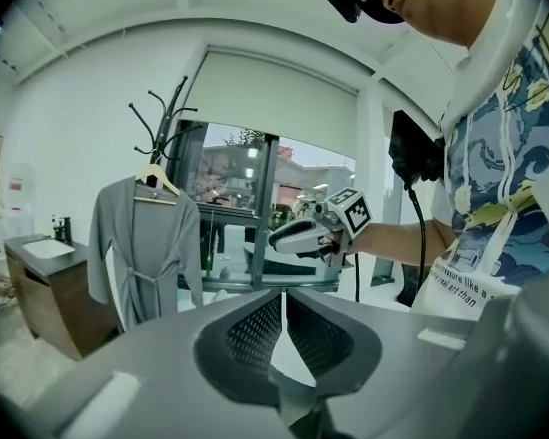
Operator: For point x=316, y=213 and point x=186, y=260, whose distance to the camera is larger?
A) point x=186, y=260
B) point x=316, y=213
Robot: A)
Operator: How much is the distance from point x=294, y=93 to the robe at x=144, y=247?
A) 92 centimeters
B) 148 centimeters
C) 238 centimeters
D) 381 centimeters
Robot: B)
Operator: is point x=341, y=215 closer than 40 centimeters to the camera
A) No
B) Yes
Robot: B)
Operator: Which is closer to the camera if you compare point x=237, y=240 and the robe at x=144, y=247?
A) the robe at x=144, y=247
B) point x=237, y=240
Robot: A)
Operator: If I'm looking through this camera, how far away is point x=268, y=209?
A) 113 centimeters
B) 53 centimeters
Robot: A)
